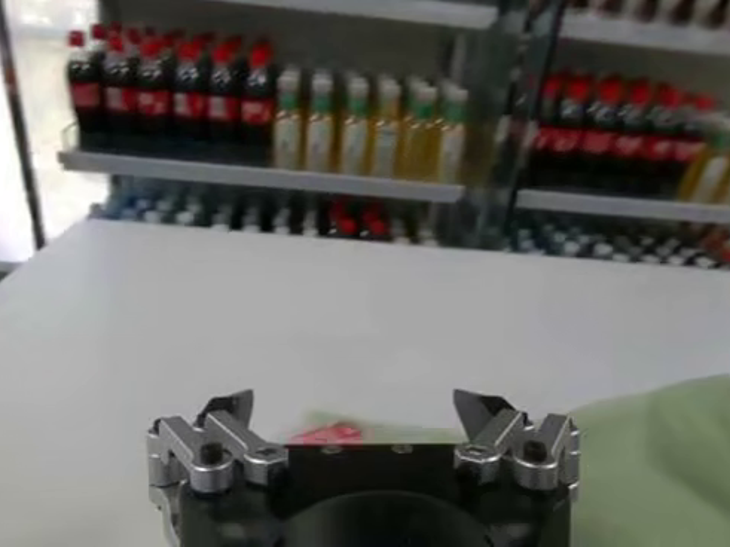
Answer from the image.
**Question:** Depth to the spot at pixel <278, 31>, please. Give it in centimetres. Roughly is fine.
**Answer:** Roughly 123 cm.

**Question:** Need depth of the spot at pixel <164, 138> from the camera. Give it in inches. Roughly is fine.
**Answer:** Roughly 41 in.

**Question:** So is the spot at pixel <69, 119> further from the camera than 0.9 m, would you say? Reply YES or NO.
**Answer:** YES.

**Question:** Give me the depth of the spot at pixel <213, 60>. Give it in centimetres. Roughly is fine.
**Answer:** Roughly 99 cm.

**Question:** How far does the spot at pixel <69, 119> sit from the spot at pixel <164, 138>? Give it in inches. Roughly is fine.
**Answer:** Roughly 23 in.

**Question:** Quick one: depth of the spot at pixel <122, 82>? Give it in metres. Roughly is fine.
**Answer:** Roughly 0.96 m.

